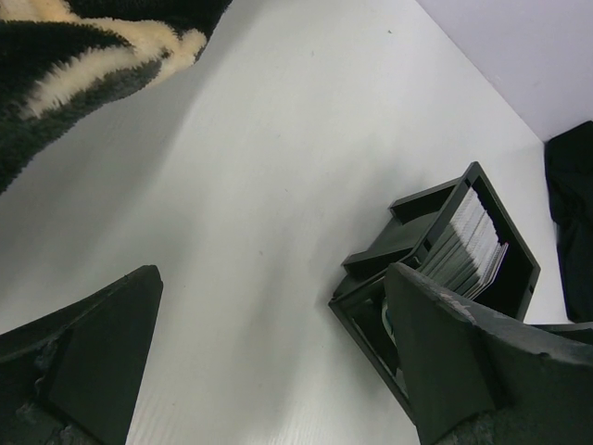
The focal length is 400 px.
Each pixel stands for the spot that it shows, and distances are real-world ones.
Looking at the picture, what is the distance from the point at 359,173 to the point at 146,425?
0.263m

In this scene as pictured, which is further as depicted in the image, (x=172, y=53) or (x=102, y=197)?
(x=102, y=197)

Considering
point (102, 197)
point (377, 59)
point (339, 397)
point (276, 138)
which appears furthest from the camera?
point (377, 59)

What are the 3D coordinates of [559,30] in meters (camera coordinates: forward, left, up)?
(0.514, -0.329, 0.241)

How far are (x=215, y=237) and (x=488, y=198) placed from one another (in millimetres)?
238

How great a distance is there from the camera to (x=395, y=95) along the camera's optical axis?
0.440 meters

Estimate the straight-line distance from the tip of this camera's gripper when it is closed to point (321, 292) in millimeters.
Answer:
165

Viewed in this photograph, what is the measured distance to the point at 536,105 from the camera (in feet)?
2.014

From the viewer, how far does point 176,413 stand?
220 mm

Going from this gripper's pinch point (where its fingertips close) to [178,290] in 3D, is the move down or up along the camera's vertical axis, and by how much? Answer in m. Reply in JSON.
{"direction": "down", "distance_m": 0.022}

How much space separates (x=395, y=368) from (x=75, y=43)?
28.2 cm

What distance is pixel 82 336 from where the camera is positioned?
0.282 ft

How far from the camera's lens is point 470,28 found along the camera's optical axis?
54.0cm

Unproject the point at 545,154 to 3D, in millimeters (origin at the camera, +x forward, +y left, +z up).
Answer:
(665, -403, 111)

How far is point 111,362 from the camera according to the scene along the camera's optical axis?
0.101 m

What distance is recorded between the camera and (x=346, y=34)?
0.413 metres

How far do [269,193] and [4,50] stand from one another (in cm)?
23.1

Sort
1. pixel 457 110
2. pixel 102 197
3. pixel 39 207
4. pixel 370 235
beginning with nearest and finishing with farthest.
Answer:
pixel 39 207
pixel 102 197
pixel 370 235
pixel 457 110

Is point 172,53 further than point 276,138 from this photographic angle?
No

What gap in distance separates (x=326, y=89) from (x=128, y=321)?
31.1 cm

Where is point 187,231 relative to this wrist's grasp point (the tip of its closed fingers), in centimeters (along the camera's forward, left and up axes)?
(10.3, 6.0, 1.3)

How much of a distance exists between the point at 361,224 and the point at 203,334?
17.4 centimetres

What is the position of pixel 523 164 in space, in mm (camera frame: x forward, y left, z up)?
(604, -335, 86)

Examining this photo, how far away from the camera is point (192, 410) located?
0.226 meters

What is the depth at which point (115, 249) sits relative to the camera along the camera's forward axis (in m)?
0.222

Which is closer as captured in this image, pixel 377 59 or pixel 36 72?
pixel 36 72

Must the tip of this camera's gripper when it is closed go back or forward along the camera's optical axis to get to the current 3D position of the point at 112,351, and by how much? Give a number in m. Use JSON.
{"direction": "back", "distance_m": 0.047}
